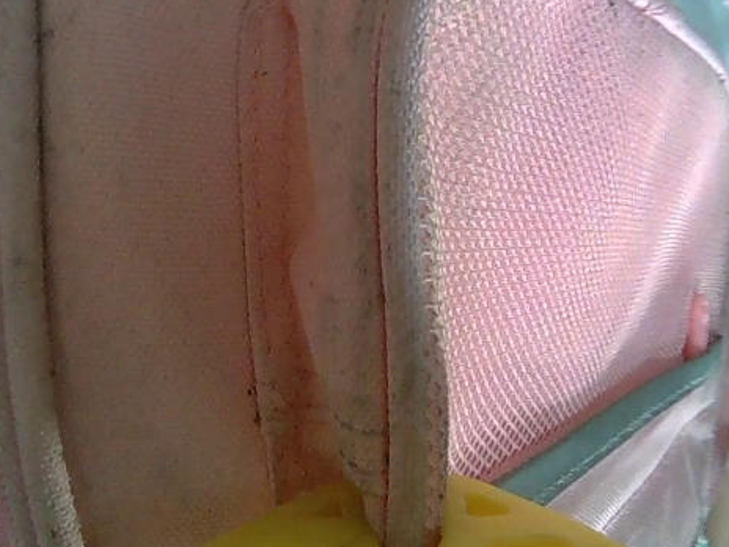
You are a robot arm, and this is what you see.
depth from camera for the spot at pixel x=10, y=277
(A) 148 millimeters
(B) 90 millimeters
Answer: B
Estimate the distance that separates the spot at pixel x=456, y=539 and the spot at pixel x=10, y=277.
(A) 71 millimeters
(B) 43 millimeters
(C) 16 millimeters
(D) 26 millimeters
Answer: A
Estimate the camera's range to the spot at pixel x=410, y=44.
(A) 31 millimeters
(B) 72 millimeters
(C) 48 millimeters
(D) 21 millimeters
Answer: B
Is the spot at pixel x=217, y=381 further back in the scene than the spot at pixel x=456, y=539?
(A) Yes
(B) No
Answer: A
